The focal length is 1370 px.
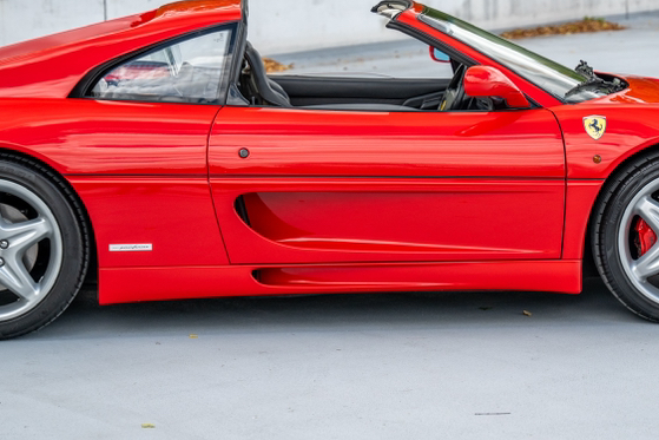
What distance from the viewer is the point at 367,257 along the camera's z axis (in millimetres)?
5190

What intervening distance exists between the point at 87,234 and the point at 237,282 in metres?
0.60

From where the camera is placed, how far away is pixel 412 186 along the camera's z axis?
16.8 feet

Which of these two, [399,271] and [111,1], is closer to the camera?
[399,271]

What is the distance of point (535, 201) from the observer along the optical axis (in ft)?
16.8

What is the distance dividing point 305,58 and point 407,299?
13.2 meters

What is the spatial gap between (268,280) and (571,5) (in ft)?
64.1

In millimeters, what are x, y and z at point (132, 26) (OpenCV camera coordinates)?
(-785, -772, 5460)

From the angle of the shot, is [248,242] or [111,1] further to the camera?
[111,1]

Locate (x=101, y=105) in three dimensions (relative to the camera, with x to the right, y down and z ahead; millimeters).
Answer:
(-871, -439, 5260)

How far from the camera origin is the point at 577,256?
519 cm

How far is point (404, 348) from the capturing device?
512cm

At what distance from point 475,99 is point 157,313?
159 cm

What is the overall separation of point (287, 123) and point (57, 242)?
38.3 inches

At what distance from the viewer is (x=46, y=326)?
214 inches

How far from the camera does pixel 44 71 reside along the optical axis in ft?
17.5

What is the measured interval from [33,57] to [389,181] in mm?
1505

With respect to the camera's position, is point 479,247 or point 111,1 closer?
point 479,247

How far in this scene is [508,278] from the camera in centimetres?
521

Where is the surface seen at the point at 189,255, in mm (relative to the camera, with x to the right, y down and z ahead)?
(-529, 133, 5192)

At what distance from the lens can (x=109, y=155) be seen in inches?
203
